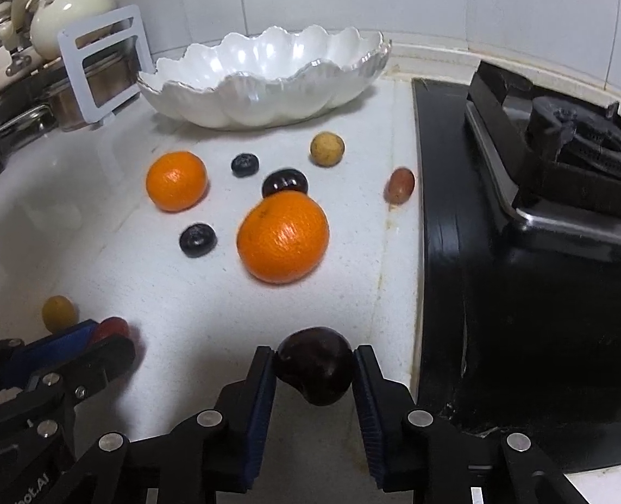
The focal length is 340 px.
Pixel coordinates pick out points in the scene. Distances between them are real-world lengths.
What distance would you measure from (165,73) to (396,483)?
44.9cm

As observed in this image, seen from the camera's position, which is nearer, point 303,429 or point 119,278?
point 303,429

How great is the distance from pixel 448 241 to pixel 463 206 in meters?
0.038

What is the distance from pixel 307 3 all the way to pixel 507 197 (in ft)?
1.375

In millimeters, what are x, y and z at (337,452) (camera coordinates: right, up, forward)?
(10, -77, 113)

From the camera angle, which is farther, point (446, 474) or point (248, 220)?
point (248, 220)

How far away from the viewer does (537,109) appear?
214mm

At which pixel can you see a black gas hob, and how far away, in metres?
[553, 228], 0.175 metres

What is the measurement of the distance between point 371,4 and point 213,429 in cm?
52.1

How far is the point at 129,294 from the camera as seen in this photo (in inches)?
6.98

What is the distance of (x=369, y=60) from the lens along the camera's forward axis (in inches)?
10.05

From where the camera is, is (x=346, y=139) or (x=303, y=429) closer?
(x=303, y=429)

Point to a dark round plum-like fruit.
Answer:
(315,372)

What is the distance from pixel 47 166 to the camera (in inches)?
13.71

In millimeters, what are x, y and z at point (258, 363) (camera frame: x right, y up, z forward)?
(-18, -37, 108)

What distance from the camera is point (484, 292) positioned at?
152 mm

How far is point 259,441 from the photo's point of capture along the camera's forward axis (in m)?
0.079

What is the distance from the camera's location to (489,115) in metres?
0.228

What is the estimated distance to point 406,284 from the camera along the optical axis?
16.7 centimetres
